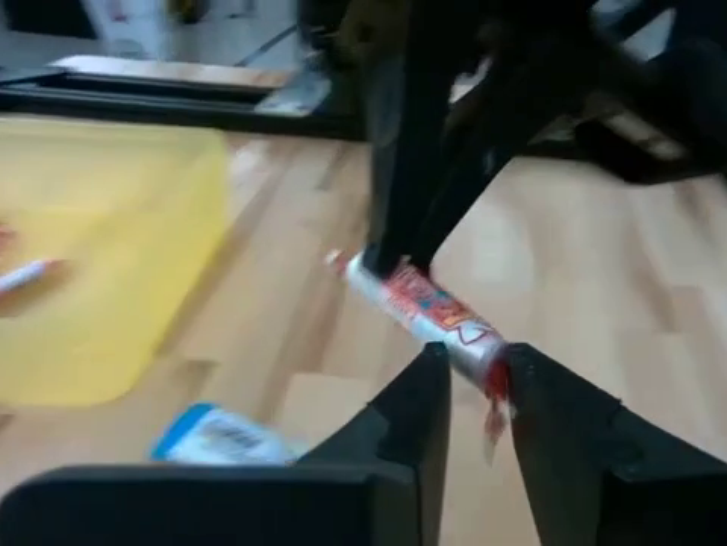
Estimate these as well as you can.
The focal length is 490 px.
<question>Looking at a transparency of this image from its reverse side, is the yellow tray near <108, 191> to the left or right?</question>
<answer>Right</answer>
<question>Would a gripper entering from the right border of the photo reach the white-and-blue rectangular candy bar wrapper sooner than one entering from the left border?</question>
<answer>No</answer>
<question>Want the white-and-blue rectangular candy bar wrapper farther from the image centre? Push it from which side, left or right?</question>
<answer>Right</answer>
